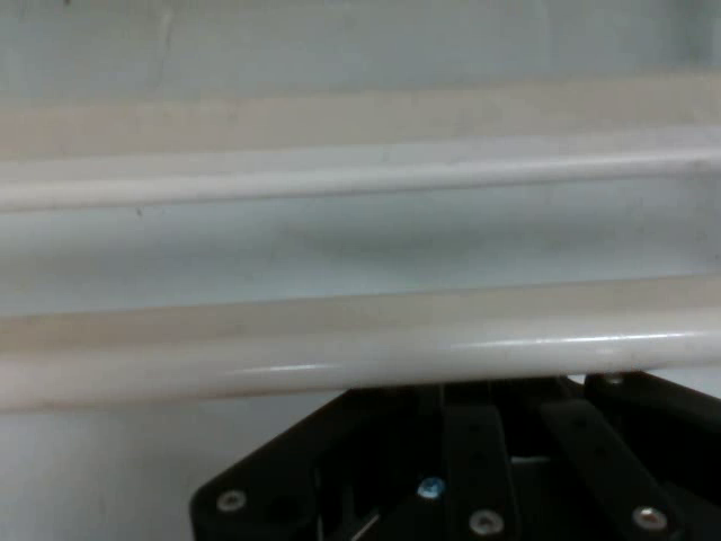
Q: For the spot at pixel column 332, row 83 and the spot at pixel column 233, row 478, which is farther from the camera?
A: spot at pixel column 332, row 83
Q: For the spot at pixel column 408, row 53 and the spot at pixel column 8, row 431, which is farther from the camera?
A: spot at pixel column 408, row 53
Q: Please report the distance between the lens and the spot at pixel column 11, row 98. Give it in cm. Just the number.
A: 28.1
Q: The spot at pixel column 27, row 257 — depth (cm)? Just the number.
A: 26.0
Q: Tell me the distance from the viewpoint to the spot at pixel column 312, row 230. Give it in cm. Just the number.
A: 26.3
